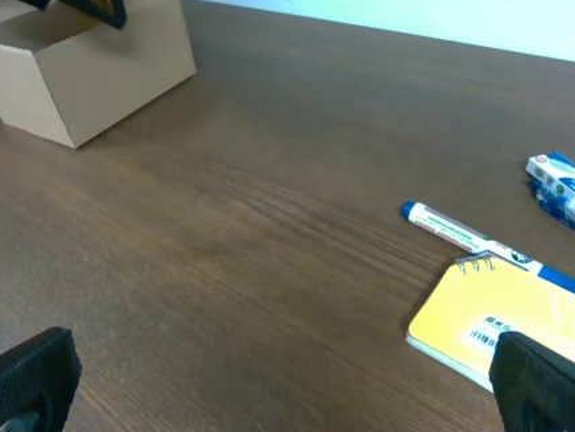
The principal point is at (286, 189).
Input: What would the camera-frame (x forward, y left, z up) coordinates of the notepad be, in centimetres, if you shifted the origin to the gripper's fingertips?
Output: [16.3, -12.3, -3.0]
